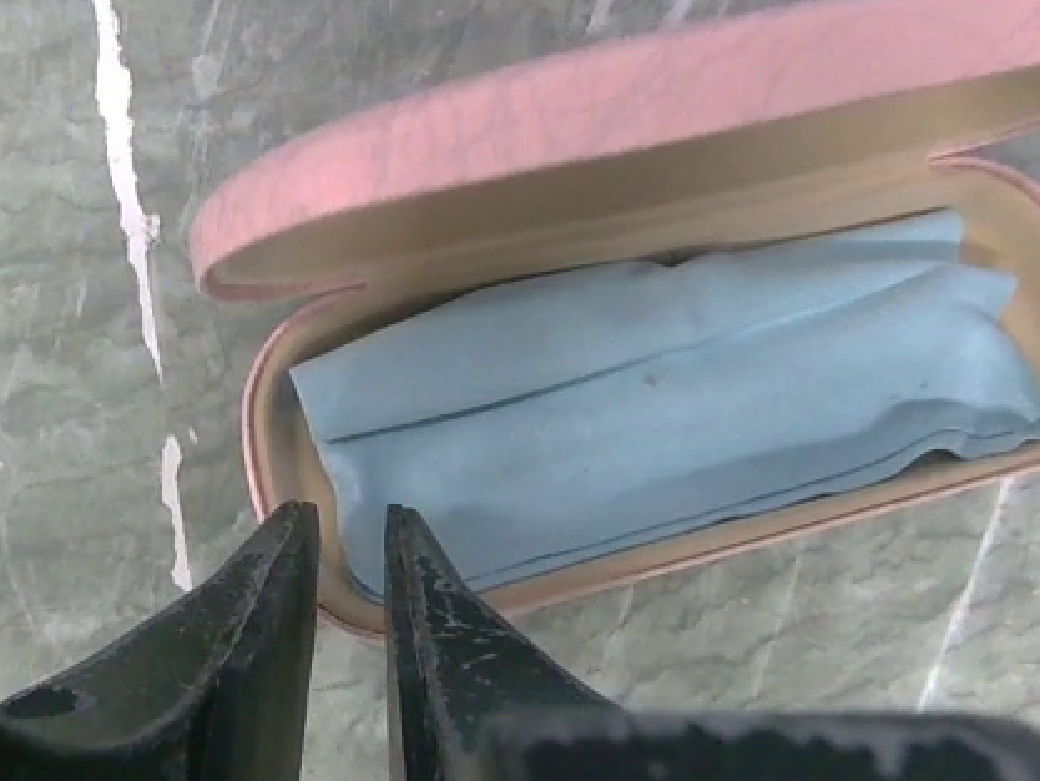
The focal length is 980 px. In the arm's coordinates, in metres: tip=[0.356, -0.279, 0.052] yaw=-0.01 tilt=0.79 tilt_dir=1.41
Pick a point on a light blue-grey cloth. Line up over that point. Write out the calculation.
Light blue-grey cloth: pixel (567, 417)
Spot straight below the gripper: (375, 500)
Gap right in the picture ≈ 0.035 m
Gap up in the picture ≈ 0.014 m
Picture right, in the arm's axes = (cos(yaw), sin(yaw)) = (cos(-0.01), sin(-0.01)) = (1.000, -0.010)
Picture up, in the arm's axes = (-sin(yaw), cos(yaw)) = (0.010, 1.000)
Move = gap right × picture right + gap up × picture up = 0.035 × (1.000, -0.010) + 0.014 × (0.010, 1.000) = (0.035, 0.014) m
Target = tip + move = (0.356, -0.279) + (0.035, 0.014) = (0.391, -0.265) m
Length of the move = √(0.035² + 0.014²) = 0.038 m
Lined up before the move (within 0.02 m)? 0.038 ≥ 0.02, so no
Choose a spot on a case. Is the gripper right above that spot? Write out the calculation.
Case: pixel (976, 68)
Spot straight below the gripper: (375, 500)
Gap right in the picture ≈ 0.066 m
Gap up in the picture ≈ 0.063 m
Picture right, in the arm's axes = (cos(yaw), sin(yaw)) = (cos(-0.01), sin(-0.01)) = (1.000, -0.010)
Picture up, in the arm's axes = (-sin(yaw), cos(yaw)) = (0.010, 1.000)
Move = gap right × picture right + gap up × picture up = 0.066 × (1.000, -0.010) + 0.063 × (0.010, 1.000) = (0.067, 0.062) m
Target = tip + move = (0.356, -0.279) + (0.067, 0.062) = (0.423, -0.217) m
Length of the move = √(0.067² + 0.062²) = 0.091 m
Lined up (within 0.02 m)? 0.091 ≥ 0.02, so no
